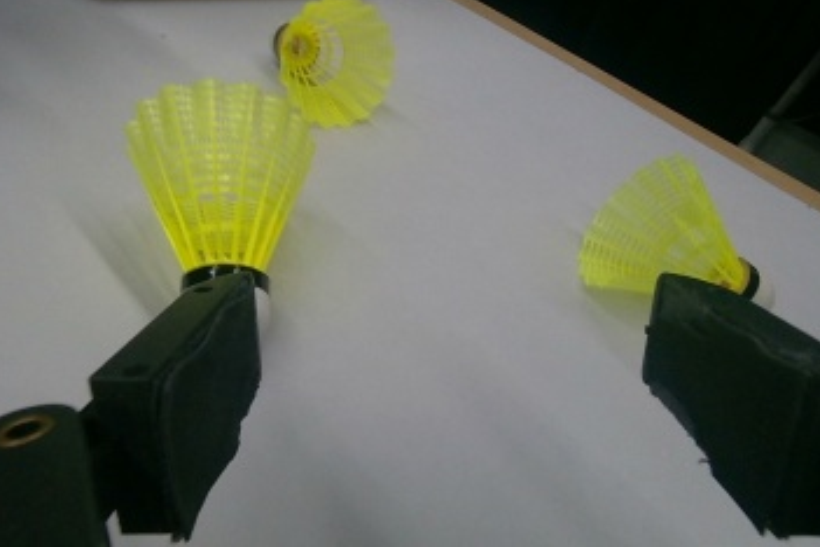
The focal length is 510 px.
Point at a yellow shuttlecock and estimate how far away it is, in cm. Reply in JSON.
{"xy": [335, 50], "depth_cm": 27.2}
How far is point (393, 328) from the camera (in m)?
0.186
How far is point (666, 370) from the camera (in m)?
0.090
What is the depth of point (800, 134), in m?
1.366
